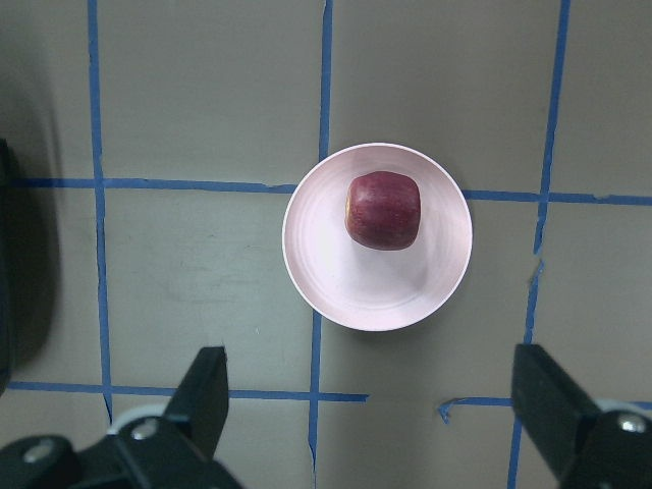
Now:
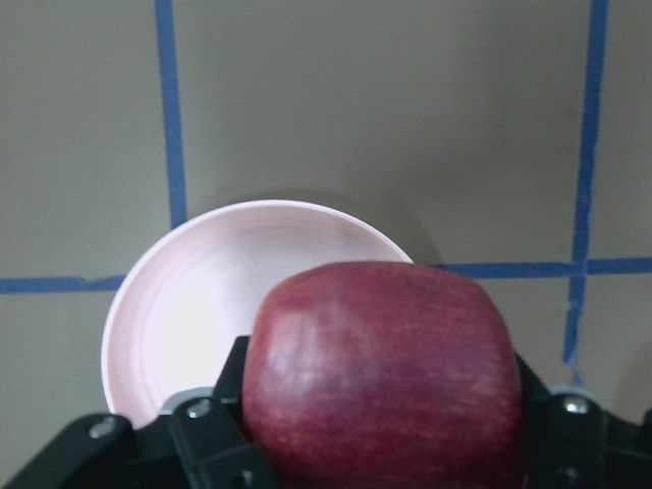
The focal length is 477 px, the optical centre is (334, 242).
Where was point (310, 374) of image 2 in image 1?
moved
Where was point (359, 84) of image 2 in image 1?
[430, 85]
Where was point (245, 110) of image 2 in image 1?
[366, 95]
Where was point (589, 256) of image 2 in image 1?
[550, 190]
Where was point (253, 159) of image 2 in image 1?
[368, 123]
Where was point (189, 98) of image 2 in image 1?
[337, 86]
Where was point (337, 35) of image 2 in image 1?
[421, 58]
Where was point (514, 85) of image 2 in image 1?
[515, 92]
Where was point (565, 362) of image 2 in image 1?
[535, 253]
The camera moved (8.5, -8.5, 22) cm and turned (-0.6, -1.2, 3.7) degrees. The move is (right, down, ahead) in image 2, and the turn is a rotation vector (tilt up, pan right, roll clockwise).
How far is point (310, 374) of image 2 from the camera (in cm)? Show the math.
Same point in image 1: it moved, so can't triangulate
Estimated depth ≈ 11.0 cm
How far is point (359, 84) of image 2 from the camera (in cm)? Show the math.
Same point in image 1: (430, 85)
Lens distortion: small
With the camera's turn undone = (430, 85) rotated by (0.6, 1.2, -3.7) degrees = (430, 73)
Parallax in x = 430 - 359 = 71 px
Pixels from centre = 430 - 334 = 96 px
Depth = (focal length * move right - pixels from centre * move ahead) / parallax = (477 * 8.5 - 96 * 22) / 71 = (4054.5 - 2112) / 71 = 1942.5 / 71 = 27.4 cm
